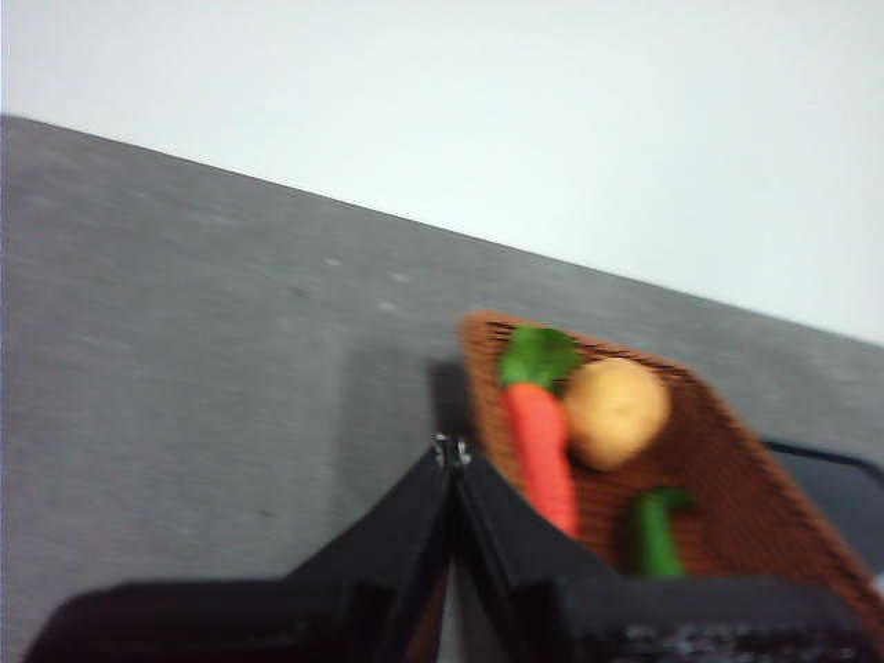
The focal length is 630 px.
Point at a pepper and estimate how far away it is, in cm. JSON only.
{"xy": [655, 553], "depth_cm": 29.8}
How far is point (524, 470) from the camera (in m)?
0.32
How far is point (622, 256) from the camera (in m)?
0.85
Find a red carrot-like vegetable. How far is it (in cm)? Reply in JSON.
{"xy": [542, 355], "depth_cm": 39.5}
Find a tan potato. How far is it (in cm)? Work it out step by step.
Position in the image: (615, 399)
Edge pixels: (609, 360), (626, 461)
Size in pixels = √((626 − 609)² + (461 − 360)²) = 102 px
True size ≈ 6.3 cm
Depth = focal length × true size ÷ size in pixels = 630 × 6.3 ÷ 102 = 38.9 cm
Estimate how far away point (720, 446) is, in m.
0.40
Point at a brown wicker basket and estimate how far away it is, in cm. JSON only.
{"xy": [753, 524], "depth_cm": 35.7}
